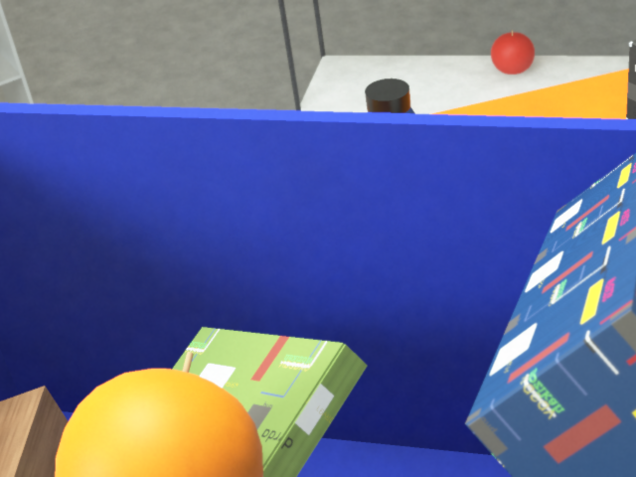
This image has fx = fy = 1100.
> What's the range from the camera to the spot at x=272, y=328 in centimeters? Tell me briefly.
Roughly 59.4cm from the viewpoint.
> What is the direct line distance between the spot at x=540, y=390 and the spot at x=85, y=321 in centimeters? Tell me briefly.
Close to 38.5cm.
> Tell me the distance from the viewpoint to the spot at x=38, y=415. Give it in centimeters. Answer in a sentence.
That's 57.8cm.
